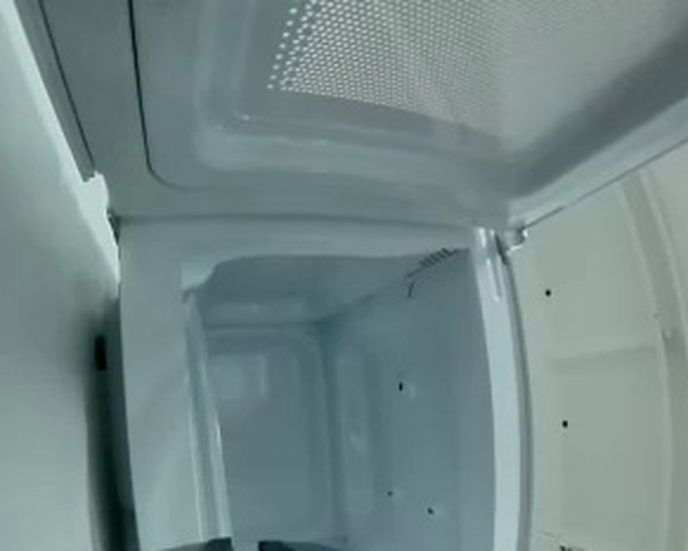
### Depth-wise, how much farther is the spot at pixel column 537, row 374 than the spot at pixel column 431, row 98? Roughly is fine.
4 inches

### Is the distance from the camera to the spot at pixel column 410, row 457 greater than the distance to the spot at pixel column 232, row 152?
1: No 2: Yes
2

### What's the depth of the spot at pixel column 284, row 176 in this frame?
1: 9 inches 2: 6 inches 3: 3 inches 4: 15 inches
2

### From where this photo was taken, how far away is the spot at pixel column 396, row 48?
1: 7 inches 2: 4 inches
2

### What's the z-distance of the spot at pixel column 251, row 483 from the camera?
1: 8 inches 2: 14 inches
2

